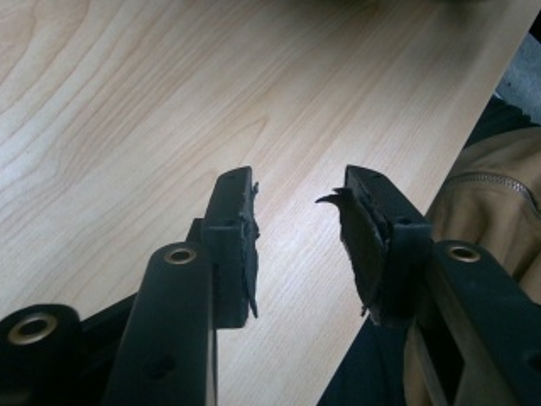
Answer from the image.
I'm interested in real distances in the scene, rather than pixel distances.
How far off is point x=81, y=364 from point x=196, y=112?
17.0 cm.
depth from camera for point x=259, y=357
19.7 cm.
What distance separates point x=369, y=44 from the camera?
26.7 cm.
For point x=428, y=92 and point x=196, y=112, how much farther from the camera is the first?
6.5 cm.
